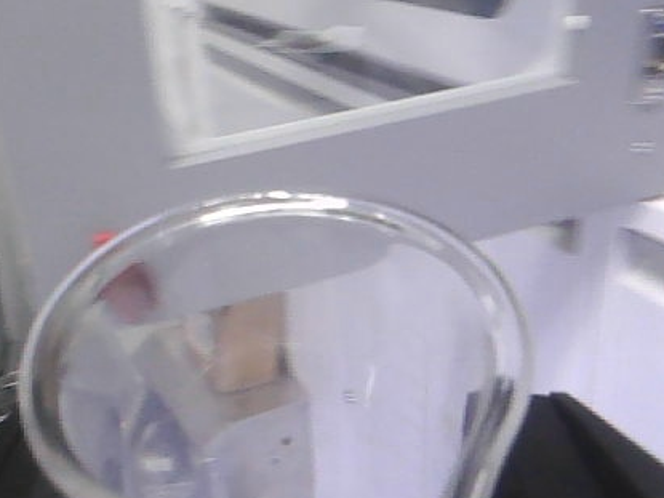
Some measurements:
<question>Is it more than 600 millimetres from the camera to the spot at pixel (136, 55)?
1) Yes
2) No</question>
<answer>2) No</answer>
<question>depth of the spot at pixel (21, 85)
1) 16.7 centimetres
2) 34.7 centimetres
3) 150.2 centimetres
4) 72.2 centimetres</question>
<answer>2) 34.7 centimetres</answer>
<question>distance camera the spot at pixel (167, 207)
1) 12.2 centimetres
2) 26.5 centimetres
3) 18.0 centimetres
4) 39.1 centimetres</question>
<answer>4) 39.1 centimetres</answer>
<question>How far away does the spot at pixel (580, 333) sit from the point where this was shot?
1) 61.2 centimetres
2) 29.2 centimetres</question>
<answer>1) 61.2 centimetres</answer>
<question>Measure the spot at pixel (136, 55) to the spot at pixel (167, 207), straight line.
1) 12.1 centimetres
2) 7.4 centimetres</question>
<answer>2) 7.4 centimetres</answer>
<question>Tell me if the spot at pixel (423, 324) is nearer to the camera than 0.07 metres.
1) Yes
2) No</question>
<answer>2) No</answer>
